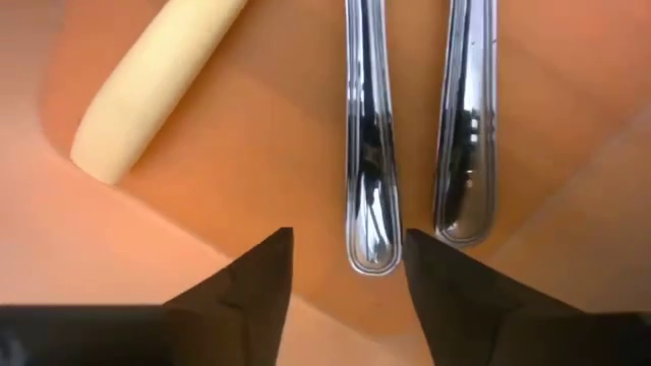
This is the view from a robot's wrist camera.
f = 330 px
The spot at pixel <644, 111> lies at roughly 9.8 centimetres from the camera.
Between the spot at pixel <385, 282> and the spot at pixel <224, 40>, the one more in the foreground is the spot at pixel <224, 40>.
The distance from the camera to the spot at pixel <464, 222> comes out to 11.5 centimetres.
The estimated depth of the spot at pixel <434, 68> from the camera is 10.4 centimetres.
